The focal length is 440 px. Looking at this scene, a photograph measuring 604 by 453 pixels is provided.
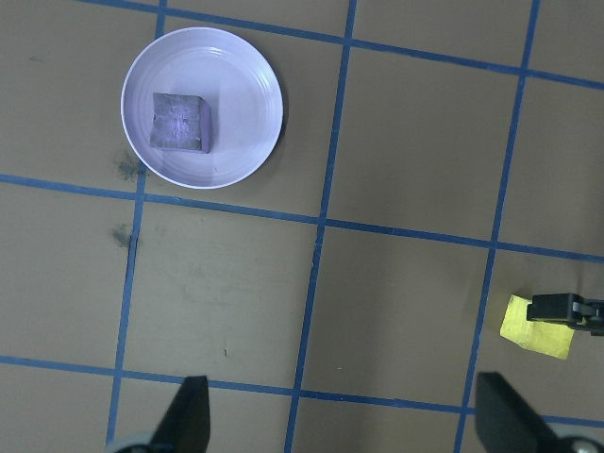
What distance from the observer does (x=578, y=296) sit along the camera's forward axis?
1.641ft

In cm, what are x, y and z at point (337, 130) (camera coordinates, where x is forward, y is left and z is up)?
(58.0, -4.0, 12.4)

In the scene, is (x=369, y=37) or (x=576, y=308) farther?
(x=369, y=37)

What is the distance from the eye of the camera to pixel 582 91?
0.598 metres

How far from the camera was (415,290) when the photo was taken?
0.600m

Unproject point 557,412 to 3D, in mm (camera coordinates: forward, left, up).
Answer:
(625, -360, -273)

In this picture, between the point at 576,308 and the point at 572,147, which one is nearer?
the point at 576,308

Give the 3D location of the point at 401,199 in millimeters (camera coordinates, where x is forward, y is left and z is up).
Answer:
(591, -128, 33)

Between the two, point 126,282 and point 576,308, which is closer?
point 576,308

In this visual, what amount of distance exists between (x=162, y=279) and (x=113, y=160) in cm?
16.7

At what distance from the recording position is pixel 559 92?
0.596 meters

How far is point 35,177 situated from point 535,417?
2.010 feet

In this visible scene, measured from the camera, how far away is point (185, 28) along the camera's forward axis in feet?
1.756

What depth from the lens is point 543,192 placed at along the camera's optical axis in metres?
0.603

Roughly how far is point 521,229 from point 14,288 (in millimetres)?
683

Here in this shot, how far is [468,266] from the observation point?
0.603m

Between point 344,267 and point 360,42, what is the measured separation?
0.980 feet

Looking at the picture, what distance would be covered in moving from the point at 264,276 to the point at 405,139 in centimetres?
26.3

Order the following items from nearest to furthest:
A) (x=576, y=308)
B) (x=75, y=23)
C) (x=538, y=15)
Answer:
(x=576, y=308) → (x=75, y=23) → (x=538, y=15)

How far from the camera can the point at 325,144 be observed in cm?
58.0

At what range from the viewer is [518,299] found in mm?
593

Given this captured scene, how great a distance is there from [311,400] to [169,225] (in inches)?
12.08

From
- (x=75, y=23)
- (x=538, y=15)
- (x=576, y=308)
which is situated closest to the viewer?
(x=576, y=308)
